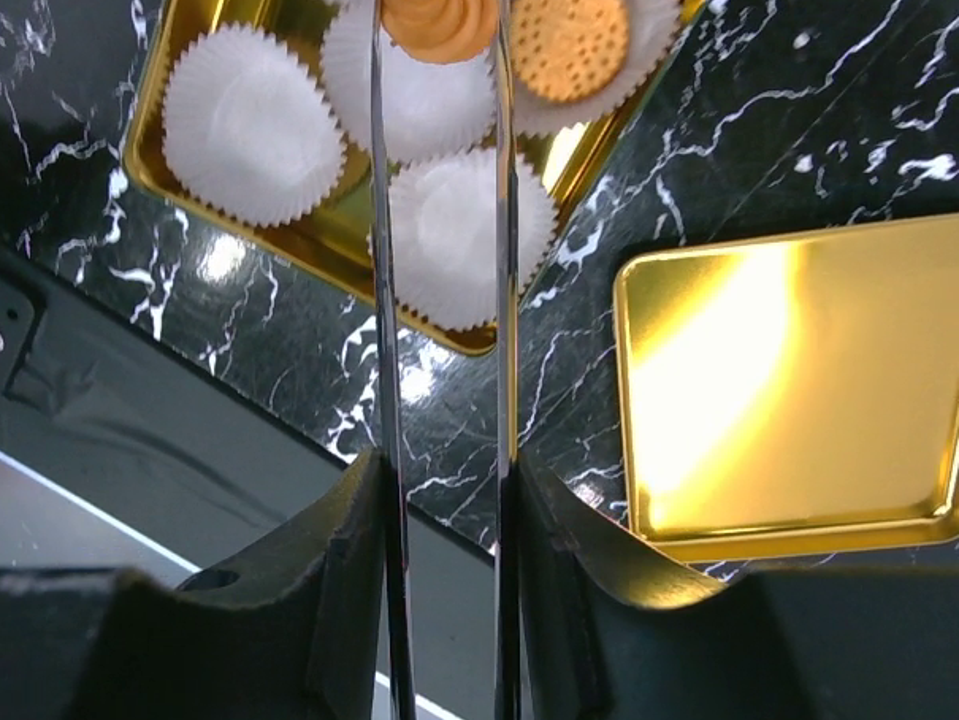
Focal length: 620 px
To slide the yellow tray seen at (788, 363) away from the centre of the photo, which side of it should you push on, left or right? Left.
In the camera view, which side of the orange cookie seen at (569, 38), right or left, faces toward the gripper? Left.
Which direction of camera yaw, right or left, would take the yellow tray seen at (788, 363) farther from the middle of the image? Left.
